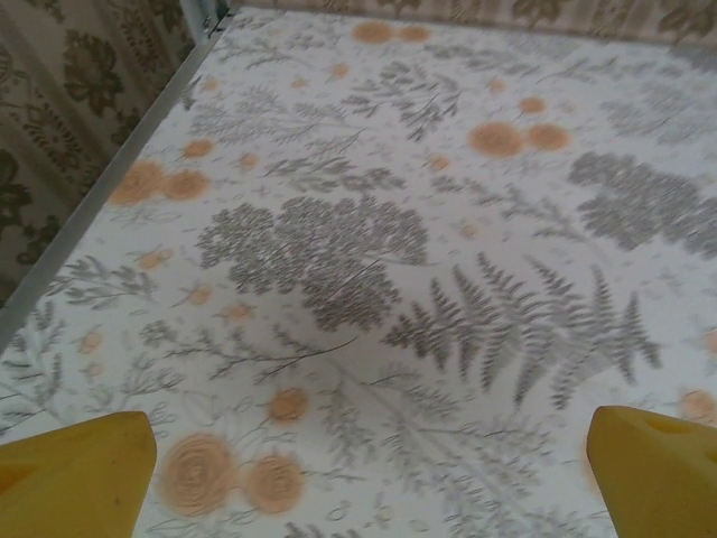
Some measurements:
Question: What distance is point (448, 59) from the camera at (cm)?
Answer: about 40.1cm

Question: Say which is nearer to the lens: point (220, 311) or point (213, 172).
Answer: point (220, 311)

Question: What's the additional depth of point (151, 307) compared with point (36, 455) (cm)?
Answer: about 20.1cm

